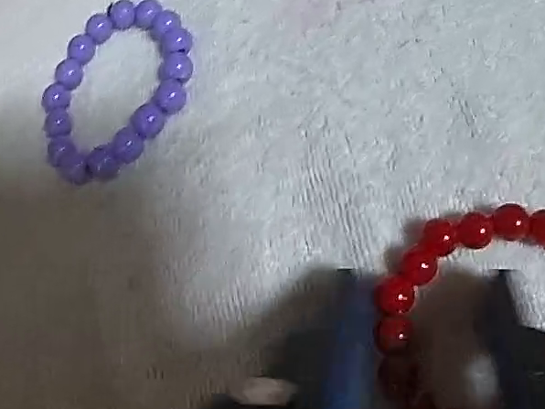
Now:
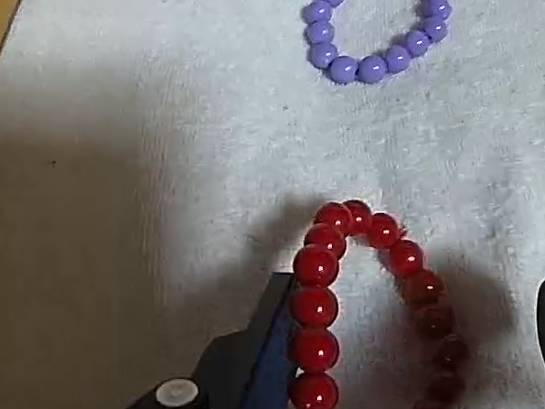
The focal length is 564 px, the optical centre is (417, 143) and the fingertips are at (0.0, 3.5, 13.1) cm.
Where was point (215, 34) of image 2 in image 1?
out of view
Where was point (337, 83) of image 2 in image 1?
[75, 184]
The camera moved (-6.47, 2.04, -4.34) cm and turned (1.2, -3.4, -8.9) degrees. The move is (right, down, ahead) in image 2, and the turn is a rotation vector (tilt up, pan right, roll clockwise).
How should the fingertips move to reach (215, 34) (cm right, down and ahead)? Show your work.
Same point in image 1: out of view, so can't triangulate
Estimated depth ≈ 17.6 cm
Right of the camera ≈ -6.7 cm
Down from the camera ≈ -3.6 cm
Offset = (right, down, depth) − fingertips = (-6.7, -3.6, 17.6) − (0.0, 3.5, 13.1) = (-6.7, -7.1, 4.5) cm
Would closing now pinch that exact spot? no
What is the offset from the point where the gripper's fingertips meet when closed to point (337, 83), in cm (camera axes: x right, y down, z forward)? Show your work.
Same point in image 1: (75, 184)
Lens distortion: too large to triangulate
Estimated depth ≈ 17.6 cm
Right of the camera = (x − centre x) × depth / focal length = (337 − 417) × 17.6 / 564 = -2.5 cm
Down from the camera = (y − centre y) × depth / focal length = (83 − 143) × 17.6 / 564 = -1.9 cm
Offset = (right, down, depth) − fingertips = (-2.5, -1.9, 17.6) − (0.0, 3.5, 13.1) = (-2.5, -5.4, 4.5) cm
Would closing now pinch that exact spot? no
